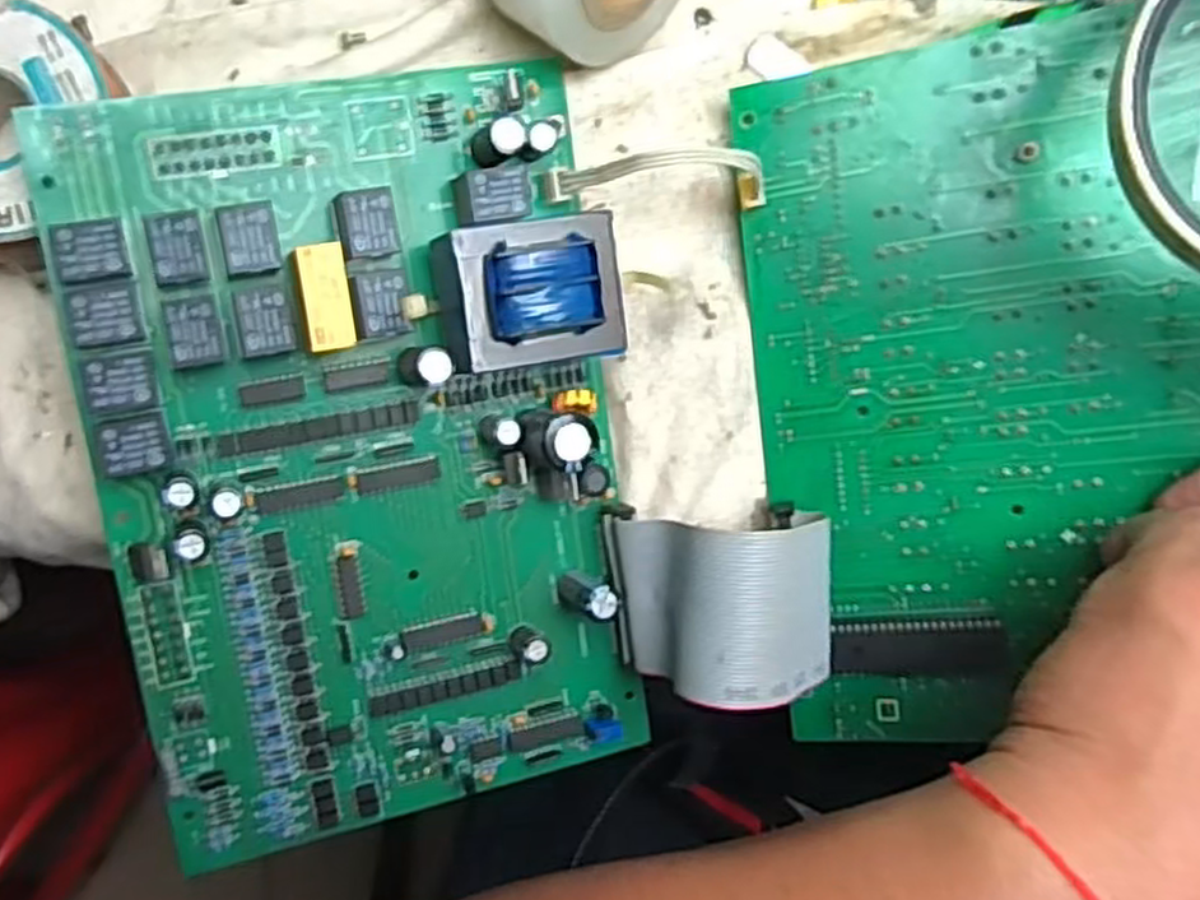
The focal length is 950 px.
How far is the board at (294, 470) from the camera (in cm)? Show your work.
Opposite edges: (277, 83), (442, 805)
Actual span ≈ 21.7 cm
Span in pixels = sqrt((442 - 277)^2 + (805 - 83)^2) = 741 px
Depth = focal length * actual span / span in pixels = 950 * 21.7 / 741 = 27.8 cm
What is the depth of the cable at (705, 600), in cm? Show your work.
Opposite edges: (622, 612), (831, 612)
Actual span ≈ 6.4 cm
Span in pixels = 831 - 622 = 209 px
Depth = focal length * actual span / span in pixels = 950 * 6.4 / 209 = 29.1 cm
